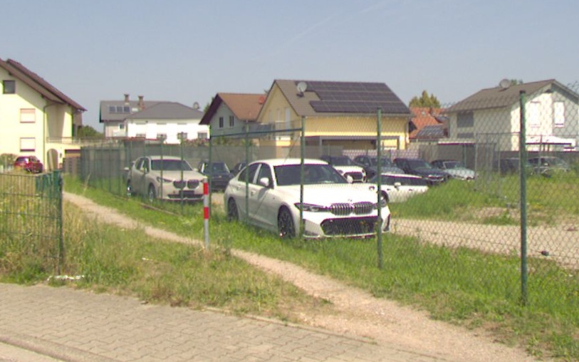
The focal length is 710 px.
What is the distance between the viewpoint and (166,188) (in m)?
23.1

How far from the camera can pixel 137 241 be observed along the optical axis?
42.8 feet

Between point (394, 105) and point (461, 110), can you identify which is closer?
point (394, 105)

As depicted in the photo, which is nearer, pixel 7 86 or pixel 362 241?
pixel 362 241

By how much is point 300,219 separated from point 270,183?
1.50 metres

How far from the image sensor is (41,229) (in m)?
7.77

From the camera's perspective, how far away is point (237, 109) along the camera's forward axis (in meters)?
78.5

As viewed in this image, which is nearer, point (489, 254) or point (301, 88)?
point (489, 254)

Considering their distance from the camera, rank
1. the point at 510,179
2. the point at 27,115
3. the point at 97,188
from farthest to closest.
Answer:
the point at 27,115 → the point at 97,188 → the point at 510,179

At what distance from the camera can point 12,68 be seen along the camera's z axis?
72.6m

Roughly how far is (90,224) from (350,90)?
1876 inches

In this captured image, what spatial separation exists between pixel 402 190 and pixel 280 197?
1725 centimetres

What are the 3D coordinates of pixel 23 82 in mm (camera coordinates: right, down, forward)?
(-26666, -9624, 70444)

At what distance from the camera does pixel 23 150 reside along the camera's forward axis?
6934 cm

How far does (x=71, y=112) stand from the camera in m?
74.8

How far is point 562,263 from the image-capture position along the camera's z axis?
10065 mm

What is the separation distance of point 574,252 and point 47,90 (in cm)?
7160

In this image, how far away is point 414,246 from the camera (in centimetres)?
1151

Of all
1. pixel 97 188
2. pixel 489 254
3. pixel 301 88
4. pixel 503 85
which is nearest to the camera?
pixel 489 254

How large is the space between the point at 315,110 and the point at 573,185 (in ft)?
86.6

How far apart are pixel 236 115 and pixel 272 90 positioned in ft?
68.2

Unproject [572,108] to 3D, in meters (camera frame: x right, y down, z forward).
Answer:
(24.48, -6.14, 61.37)

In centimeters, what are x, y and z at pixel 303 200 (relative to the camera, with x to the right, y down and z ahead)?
(22, 31, 1173)
